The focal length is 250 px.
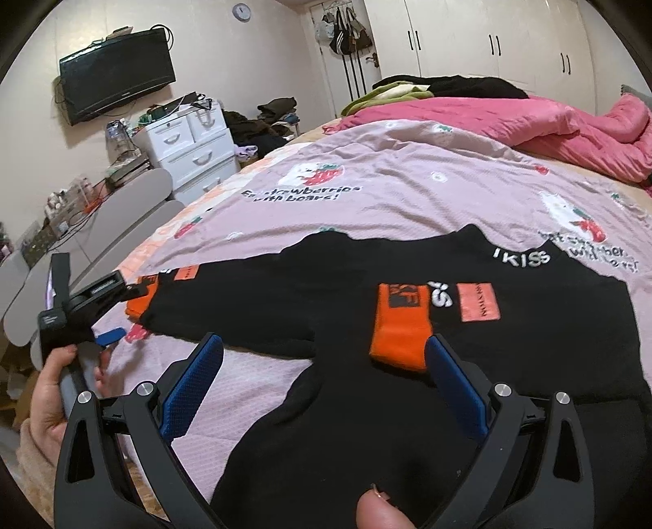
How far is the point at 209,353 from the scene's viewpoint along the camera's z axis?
0.094 m

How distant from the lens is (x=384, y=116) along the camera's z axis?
2.362 ft

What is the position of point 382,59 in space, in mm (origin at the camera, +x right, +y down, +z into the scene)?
(576, -2049, 1781)

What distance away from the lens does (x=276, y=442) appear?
139mm

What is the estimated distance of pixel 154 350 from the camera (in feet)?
0.794

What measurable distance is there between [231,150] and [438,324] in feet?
5.387

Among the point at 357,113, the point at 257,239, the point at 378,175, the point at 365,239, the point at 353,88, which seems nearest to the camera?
the point at 365,239

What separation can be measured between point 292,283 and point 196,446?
198mm

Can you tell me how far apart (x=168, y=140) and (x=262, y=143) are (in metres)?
0.668

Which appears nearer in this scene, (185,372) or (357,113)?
(185,372)

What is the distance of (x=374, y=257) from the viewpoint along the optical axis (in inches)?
10.97

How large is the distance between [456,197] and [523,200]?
14.9 cm

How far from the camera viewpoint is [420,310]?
218 millimetres

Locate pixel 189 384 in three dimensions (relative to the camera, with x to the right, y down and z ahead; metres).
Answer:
(-0.049, 0.043, 0.074)

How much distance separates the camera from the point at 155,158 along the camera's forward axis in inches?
40.23

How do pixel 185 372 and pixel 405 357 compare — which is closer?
pixel 185 372

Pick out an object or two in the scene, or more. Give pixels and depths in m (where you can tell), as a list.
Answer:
- pink bedspread [387, 195]: 0.400 m
- crumpled pink duvet [529, 121]
- black sweater [447, 326]: 0.200 m

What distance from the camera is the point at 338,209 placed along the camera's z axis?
399 millimetres
